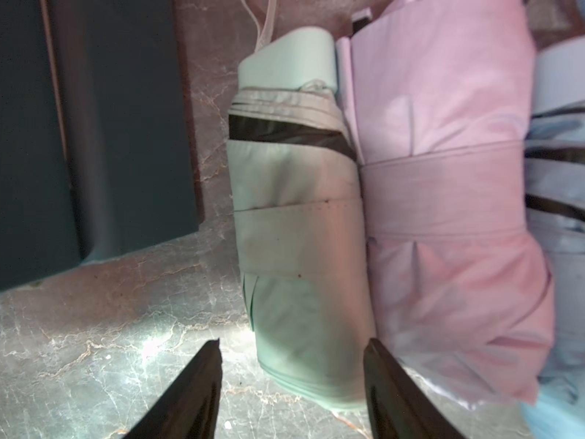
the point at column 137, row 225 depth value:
10.2 centimetres
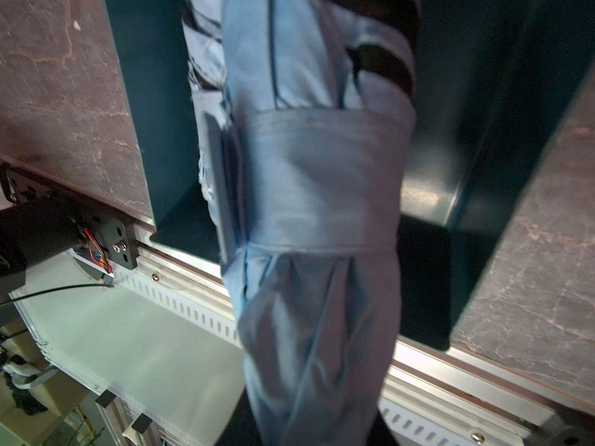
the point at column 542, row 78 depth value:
8.7 centimetres
